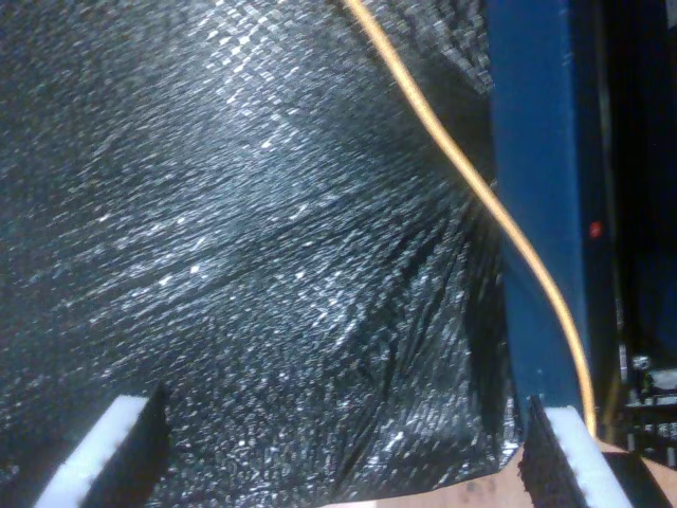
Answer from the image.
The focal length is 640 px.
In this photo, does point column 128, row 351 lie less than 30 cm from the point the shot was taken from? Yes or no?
No
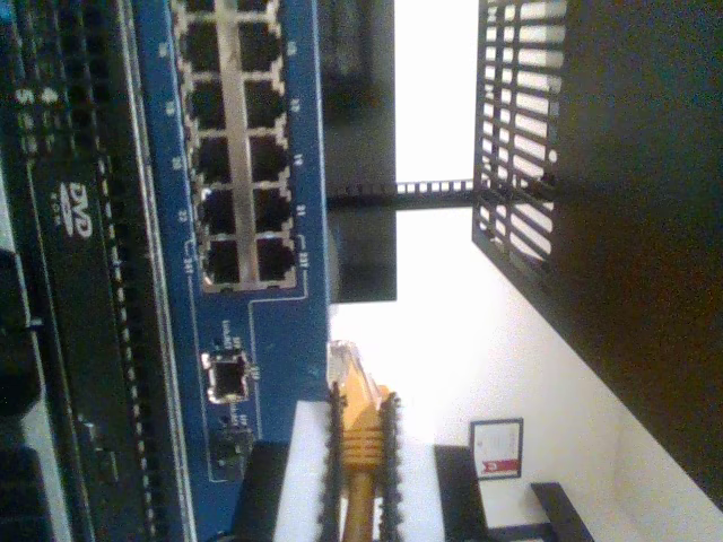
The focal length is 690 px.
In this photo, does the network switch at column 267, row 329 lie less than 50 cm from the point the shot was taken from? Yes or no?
Yes
